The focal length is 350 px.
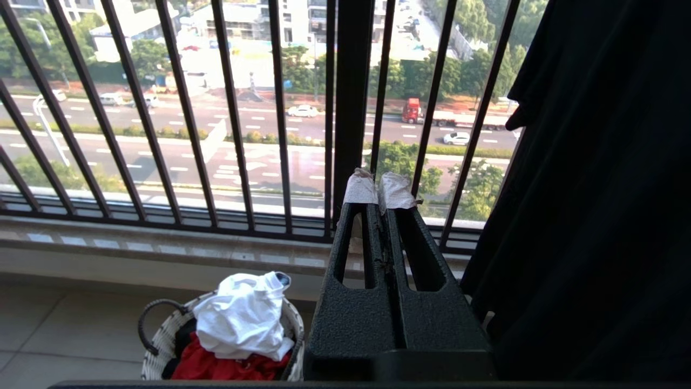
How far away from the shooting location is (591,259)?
1.365ft

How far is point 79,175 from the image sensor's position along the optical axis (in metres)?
1.141

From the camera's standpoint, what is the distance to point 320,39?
2.687 ft

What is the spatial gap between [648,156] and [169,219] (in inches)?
48.20

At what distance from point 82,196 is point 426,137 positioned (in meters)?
1.161

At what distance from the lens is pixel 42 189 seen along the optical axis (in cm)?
119.5

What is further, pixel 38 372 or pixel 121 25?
pixel 38 372

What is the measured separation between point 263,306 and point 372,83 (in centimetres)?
60.7

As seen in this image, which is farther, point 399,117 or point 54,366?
point 54,366

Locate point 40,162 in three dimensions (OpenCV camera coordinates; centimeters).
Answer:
(-92.7, -7.5, 106.8)

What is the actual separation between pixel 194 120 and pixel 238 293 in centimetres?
47.5

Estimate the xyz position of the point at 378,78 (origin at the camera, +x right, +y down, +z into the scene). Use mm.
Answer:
(76, -268, 858)

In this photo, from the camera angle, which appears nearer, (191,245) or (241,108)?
(241,108)

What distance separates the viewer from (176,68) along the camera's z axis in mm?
873

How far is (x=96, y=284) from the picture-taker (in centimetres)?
129.4

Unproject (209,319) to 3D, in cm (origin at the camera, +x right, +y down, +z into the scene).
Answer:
(-32.1, 30.7, 82.3)

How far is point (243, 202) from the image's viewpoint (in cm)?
109.3

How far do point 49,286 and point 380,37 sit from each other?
1485mm

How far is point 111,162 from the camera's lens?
1.091 metres

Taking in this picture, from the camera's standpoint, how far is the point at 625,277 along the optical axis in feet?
1.309

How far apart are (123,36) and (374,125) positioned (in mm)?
638

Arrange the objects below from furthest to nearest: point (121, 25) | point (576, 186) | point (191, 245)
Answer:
point (191, 245) → point (121, 25) → point (576, 186)

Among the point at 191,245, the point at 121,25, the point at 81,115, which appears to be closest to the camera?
the point at 121,25
